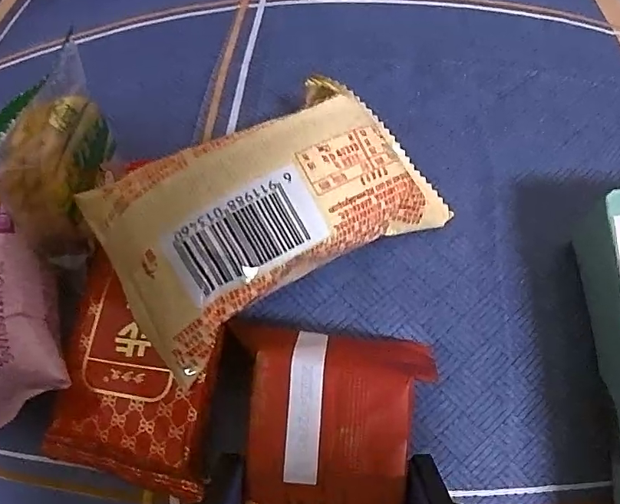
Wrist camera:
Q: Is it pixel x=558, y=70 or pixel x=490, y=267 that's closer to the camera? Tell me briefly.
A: It's pixel x=490, y=267.
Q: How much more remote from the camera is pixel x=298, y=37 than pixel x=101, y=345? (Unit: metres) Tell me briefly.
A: 0.074 meters behind.
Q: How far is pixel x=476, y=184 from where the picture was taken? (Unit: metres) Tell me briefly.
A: I'd say 0.165 meters.
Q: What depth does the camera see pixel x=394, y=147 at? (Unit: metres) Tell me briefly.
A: 0.140 meters from the camera.
